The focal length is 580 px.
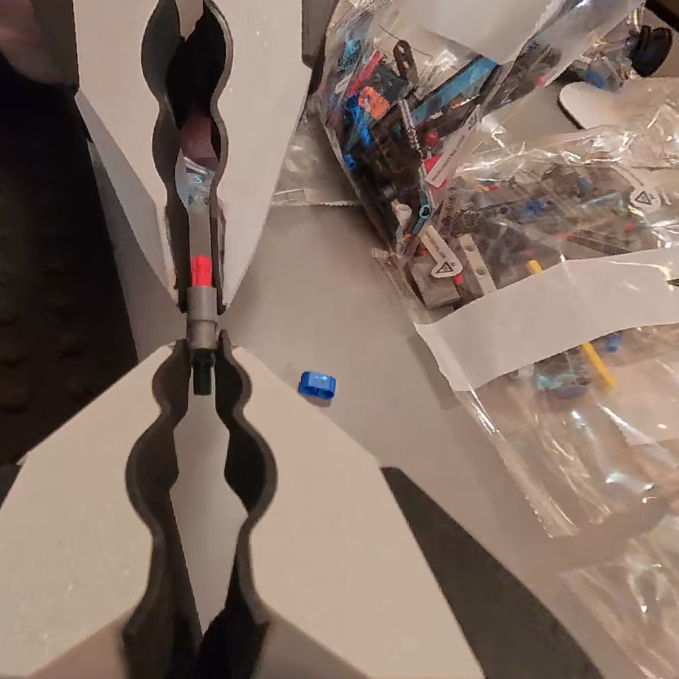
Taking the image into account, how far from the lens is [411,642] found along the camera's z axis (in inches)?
2.66

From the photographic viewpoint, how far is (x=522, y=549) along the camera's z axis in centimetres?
23.7

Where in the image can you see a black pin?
(202, 373)

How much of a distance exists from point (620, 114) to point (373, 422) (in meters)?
0.326

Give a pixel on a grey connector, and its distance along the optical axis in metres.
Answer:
(202, 318), 0.141 metres

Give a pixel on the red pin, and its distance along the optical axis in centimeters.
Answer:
(202, 271), 14.5 centimeters

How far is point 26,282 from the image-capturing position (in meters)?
0.226

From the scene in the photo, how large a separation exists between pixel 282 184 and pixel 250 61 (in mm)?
183

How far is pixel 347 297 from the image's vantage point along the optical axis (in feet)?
0.984

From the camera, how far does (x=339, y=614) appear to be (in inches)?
2.73

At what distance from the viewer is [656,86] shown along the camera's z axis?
50.3 cm

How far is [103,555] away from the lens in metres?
0.070

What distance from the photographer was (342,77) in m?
0.344

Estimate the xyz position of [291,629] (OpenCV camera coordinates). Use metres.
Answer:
(-0.006, 0.035, 0.066)

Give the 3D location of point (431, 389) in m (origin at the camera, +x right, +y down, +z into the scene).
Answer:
(0.038, 0.025, 0.276)
